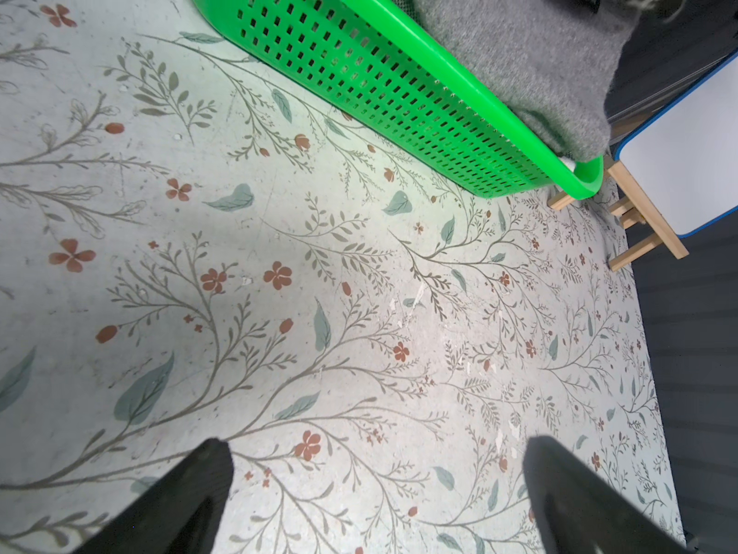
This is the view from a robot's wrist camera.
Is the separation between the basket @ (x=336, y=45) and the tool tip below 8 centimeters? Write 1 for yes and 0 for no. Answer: 0
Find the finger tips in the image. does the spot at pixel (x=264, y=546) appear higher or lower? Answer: lower
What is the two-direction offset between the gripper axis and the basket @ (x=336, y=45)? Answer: 2.2 centimeters to the left / 11.9 centimeters up
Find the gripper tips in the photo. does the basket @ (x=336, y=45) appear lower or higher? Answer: higher
